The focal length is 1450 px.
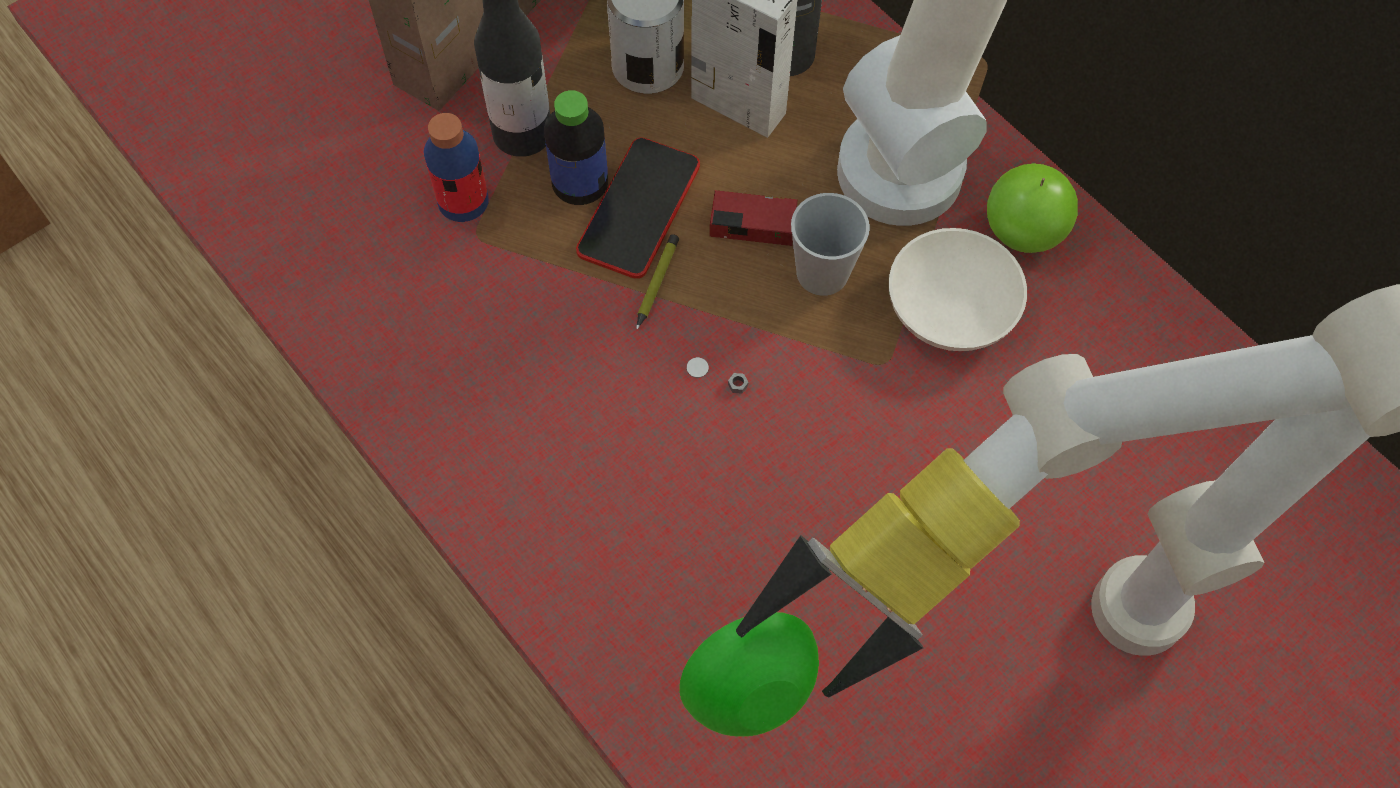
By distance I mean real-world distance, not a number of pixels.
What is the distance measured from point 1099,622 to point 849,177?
0.47 m

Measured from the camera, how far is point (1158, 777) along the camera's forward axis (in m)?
1.17

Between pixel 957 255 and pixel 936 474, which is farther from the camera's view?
pixel 957 255

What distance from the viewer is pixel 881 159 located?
136.2 centimetres

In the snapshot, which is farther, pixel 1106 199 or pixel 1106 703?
pixel 1106 199

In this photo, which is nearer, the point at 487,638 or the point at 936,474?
the point at 936,474

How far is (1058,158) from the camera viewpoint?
1.97m

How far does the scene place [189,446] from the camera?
231.5cm

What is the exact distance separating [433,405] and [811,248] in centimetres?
38.3

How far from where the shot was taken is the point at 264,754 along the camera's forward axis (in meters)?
2.10

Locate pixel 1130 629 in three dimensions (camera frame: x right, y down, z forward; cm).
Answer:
(35.4, 19.4, 119.0)

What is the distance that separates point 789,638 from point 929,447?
13.17 inches

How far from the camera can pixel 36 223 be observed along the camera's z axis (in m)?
2.47

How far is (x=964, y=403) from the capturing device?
1318 mm

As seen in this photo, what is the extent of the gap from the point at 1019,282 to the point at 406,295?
57.2 cm

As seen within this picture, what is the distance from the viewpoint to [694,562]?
1250 millimetres

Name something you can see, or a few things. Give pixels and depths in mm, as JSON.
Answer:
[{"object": "pen", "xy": [657, 279], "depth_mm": 1361}, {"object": "bottle", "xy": [455, 169], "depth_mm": 1323}]

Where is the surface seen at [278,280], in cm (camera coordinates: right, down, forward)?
(-39.8, -10.7, 136.9)
